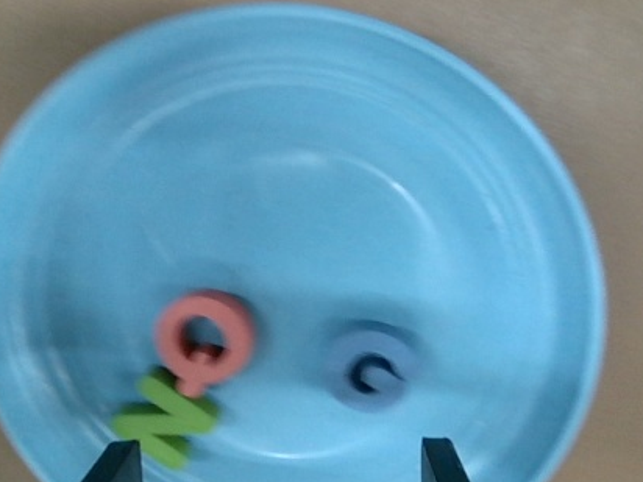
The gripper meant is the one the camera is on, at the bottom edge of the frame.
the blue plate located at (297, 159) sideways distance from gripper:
4mm to the right
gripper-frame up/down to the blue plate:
82mm up
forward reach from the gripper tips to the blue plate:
39mm
